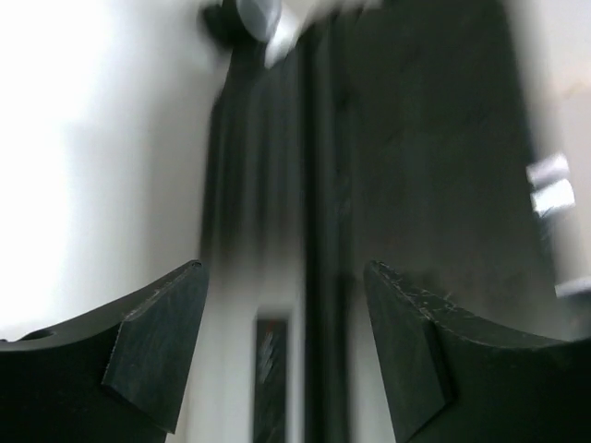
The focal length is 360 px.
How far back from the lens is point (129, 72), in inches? 9.7 in from the camera.
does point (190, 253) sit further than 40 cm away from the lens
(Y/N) N
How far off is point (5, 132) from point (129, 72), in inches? My estimate is 3.9 in.
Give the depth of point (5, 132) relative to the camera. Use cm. Roughly 17.6 cm.
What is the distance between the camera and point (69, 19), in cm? Around 21.7 cm.
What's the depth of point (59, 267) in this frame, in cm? Its depth is about 18.7 cm.
